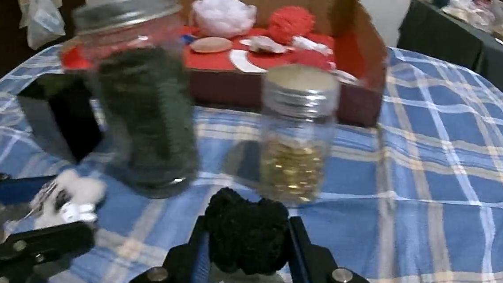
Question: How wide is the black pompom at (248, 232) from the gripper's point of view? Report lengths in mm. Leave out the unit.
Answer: 33

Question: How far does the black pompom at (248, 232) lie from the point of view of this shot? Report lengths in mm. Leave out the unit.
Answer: 103

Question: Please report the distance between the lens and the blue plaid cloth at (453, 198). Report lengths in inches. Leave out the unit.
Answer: 6.4

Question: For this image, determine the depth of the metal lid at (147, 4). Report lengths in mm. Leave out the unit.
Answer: 102

